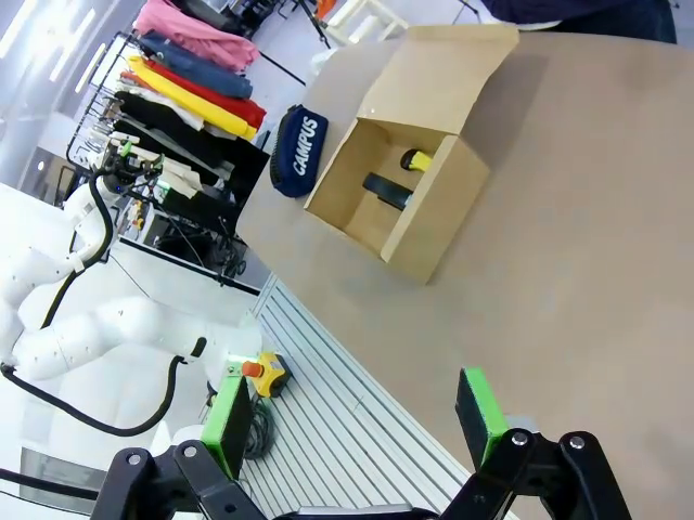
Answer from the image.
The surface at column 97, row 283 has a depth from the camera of 40 inches.
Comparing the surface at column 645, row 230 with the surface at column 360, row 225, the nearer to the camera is the surface at column 645, row 230.
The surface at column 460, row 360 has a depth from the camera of 17 inches.
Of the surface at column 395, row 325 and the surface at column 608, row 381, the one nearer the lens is the surface at column 608, row 381.
